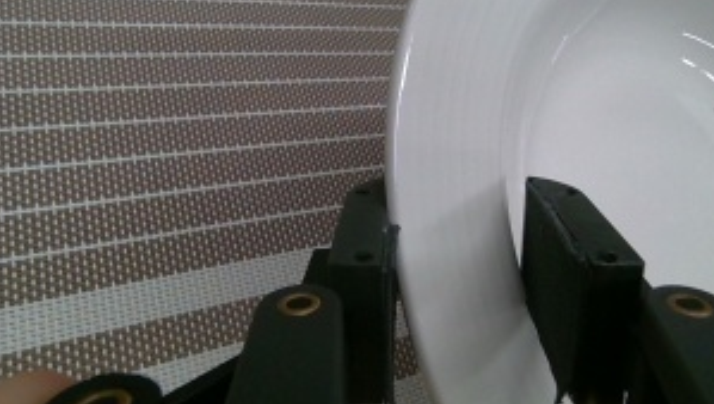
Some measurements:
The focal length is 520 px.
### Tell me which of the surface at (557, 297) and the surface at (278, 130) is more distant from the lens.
the surface at (278, 130)

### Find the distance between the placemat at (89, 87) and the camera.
6.6 inches

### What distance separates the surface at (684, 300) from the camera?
2.7 inches

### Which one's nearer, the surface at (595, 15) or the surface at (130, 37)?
the surface at (595, 15)

